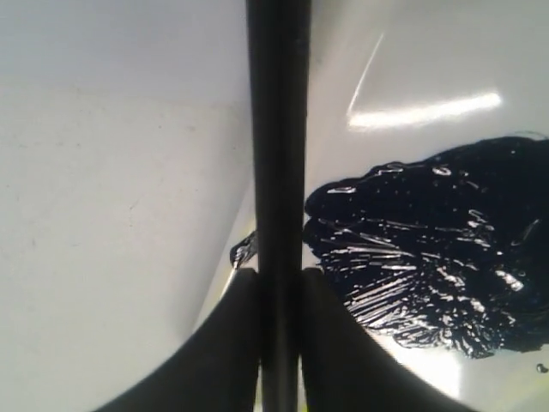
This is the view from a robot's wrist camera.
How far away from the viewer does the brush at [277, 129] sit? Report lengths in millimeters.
90 millimeters
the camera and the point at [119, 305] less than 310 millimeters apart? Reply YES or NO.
YES
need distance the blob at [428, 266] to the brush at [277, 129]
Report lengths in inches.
4.1 inches
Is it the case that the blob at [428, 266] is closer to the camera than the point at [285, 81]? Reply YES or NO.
NO
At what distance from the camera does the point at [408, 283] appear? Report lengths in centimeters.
17.2 centimeters
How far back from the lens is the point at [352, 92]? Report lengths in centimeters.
12.3 centimeters
